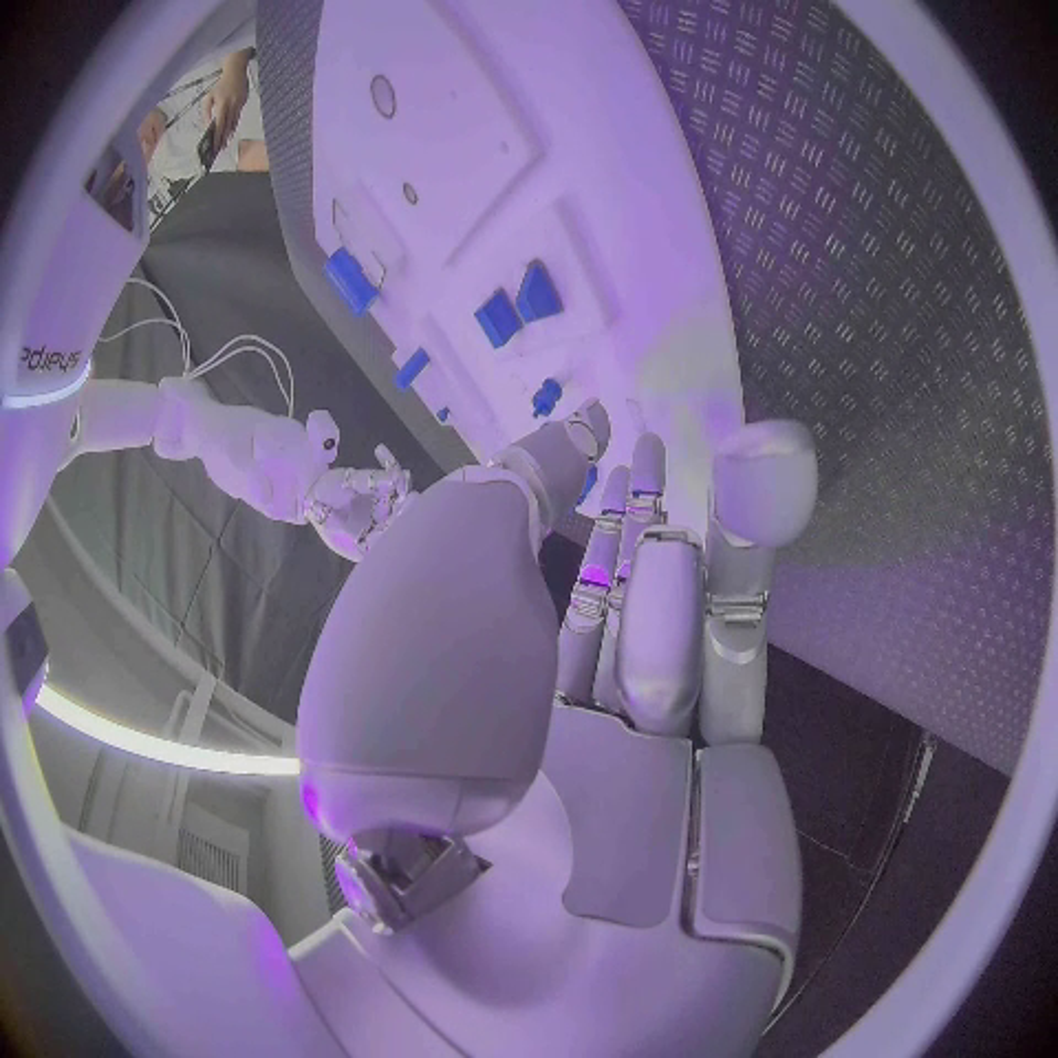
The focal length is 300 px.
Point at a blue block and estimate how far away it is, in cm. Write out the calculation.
Position in the image: (497, 318)
Edge pixels: (488, 299), (508, 339)
Apparent span = √((508 − 488)² + (339 − 299)²) = 45 px
Physical span ≈ 2.1 cm
Depth = focal length × physical span ÷ apparent span = 300 × 2.1 ÷ 45 = 14.0 cm
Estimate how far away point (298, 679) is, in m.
1.000
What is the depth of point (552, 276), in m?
0.121
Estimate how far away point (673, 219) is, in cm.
7.5
